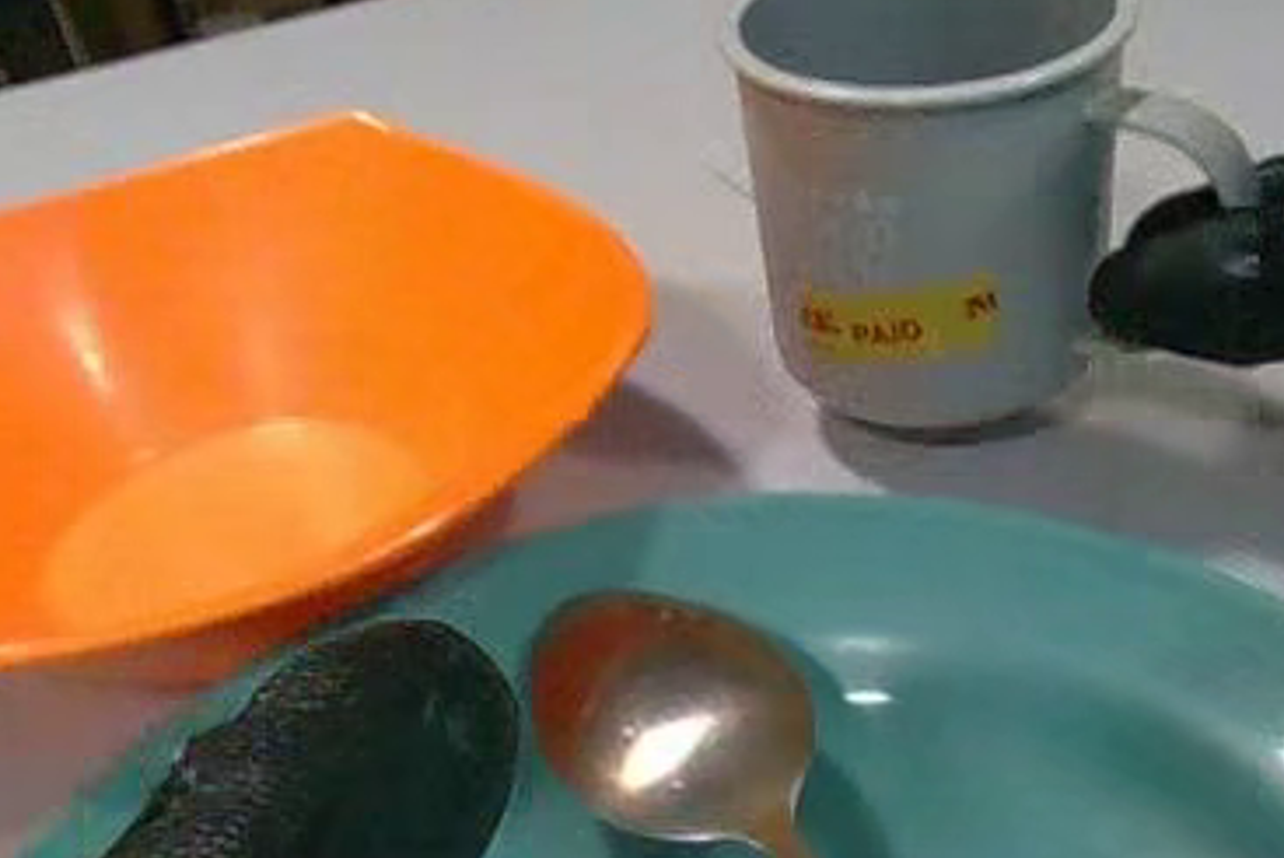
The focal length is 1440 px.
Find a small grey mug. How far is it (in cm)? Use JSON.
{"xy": [939, 99], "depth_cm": 25.5}
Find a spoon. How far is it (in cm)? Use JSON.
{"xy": [666, 709], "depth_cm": 21.9}
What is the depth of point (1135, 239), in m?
0.275
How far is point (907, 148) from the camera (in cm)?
26.2
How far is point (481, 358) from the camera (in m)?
0.310
